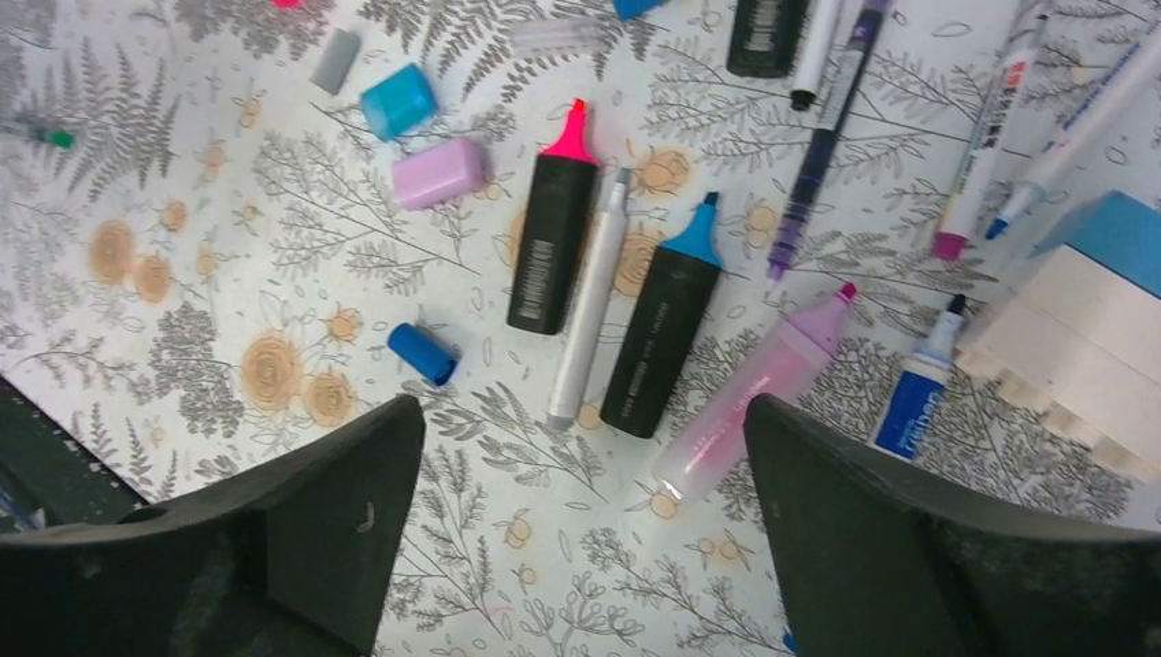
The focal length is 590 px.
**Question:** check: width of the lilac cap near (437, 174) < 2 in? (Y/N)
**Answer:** Y.

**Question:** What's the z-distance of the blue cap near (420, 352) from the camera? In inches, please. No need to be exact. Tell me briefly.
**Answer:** The depth of the blue cap near (420, 352) is 10 in.

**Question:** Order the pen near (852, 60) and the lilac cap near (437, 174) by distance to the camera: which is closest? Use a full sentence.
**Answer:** Of the pen near (852, 60) and the lilac cap near (437, 174), nearest the camera position is the pen.

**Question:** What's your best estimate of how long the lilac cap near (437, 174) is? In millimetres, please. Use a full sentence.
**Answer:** The true length of the lilac cap near (437, 174), not its pixel size, is 43 mm.

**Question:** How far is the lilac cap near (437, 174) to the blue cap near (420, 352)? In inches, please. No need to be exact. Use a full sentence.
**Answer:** Going straight from the lilac cap near (437, 174) to the blue cap near (420, 352) covers 3 in.

